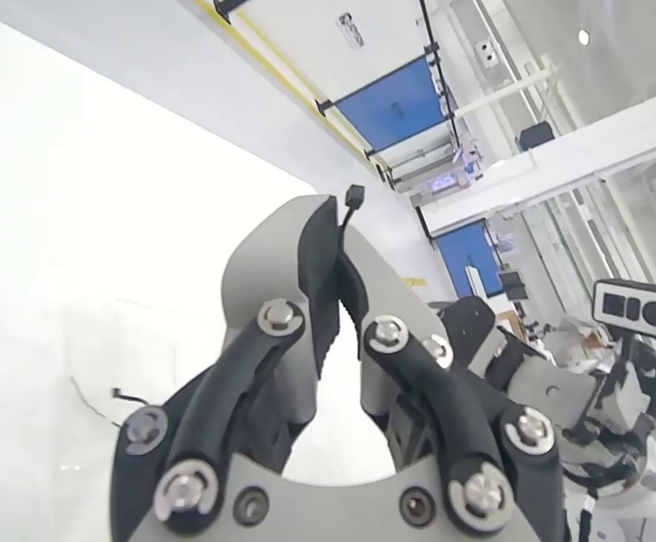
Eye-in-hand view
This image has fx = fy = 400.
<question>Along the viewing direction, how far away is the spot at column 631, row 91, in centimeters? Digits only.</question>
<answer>435.8</answer>
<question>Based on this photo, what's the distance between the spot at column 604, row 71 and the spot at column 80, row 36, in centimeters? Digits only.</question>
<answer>575.2</answer>
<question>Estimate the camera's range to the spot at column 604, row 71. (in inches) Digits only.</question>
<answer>179.6</answer>
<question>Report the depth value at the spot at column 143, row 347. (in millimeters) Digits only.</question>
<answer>297</answer>
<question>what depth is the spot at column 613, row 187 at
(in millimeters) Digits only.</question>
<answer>5266</answer>
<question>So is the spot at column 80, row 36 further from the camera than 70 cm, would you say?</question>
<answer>yes</answer>
